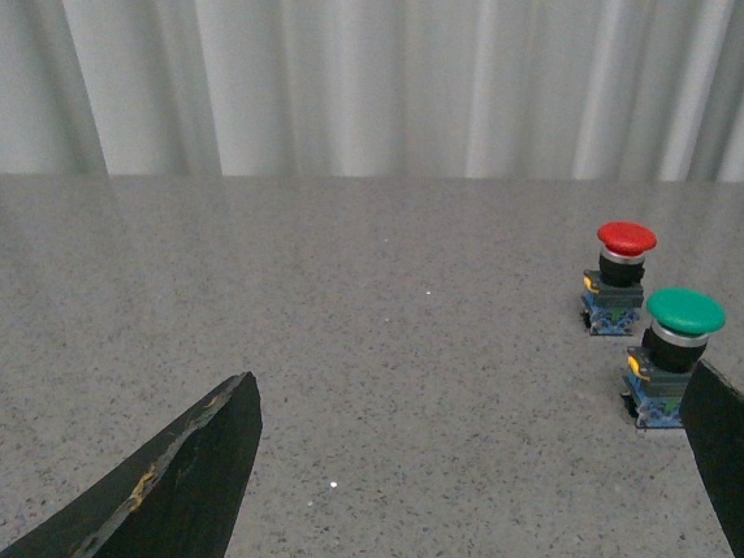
Input: Point to the can. If something is missing from the image, reply skip.
Output: skip
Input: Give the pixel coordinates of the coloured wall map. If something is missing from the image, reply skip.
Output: skip
Input: from the fingertips, is the green button @ 674,353 under 100 mm away
If something is missing from the image, reply skip.
Output: No.
